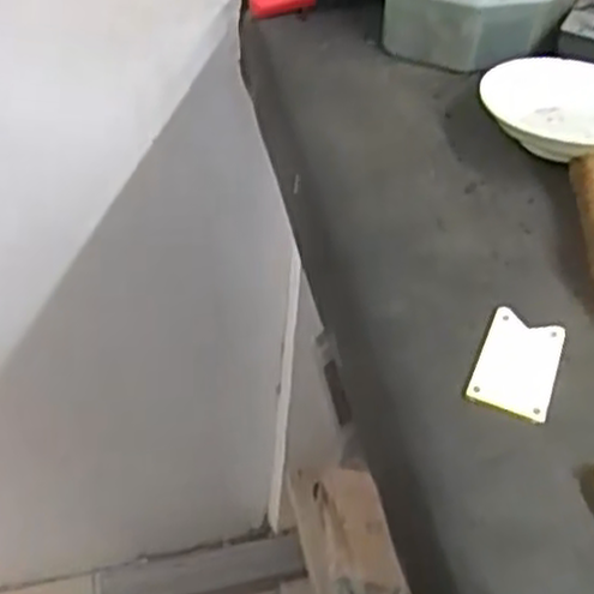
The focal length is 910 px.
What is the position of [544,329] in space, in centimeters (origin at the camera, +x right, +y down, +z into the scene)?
(11.7, 1.5, 42.4)

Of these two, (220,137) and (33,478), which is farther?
(33,478)

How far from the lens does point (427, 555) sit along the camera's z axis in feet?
1.191

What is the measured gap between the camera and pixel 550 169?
508mm

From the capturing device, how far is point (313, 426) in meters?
0.912

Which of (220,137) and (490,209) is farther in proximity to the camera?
(220,137)

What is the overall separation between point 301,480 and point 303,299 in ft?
0.819

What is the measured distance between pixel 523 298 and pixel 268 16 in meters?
0.270

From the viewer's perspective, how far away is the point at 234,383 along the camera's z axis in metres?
0.915

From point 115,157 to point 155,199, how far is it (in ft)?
0.180

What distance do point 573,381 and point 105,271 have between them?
474 mm

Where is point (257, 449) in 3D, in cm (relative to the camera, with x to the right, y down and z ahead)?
(-4.2, 16.4, 99.6)

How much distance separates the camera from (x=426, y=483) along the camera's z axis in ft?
1.224

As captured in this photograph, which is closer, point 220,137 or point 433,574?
point 433,574

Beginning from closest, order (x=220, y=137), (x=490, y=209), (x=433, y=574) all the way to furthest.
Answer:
(x=433, y=574) → (x=490, y=209) → (x=220, y=137)

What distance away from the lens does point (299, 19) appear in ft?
1.929

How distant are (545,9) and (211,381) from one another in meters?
0.504

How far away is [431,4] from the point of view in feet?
1.798

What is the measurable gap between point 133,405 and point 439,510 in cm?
58.3

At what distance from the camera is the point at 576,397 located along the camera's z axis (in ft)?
1.325

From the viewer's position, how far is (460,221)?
1.551ft

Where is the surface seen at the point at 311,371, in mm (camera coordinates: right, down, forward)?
(14, 69, 852)

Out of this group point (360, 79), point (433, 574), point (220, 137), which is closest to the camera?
point (433, 574)
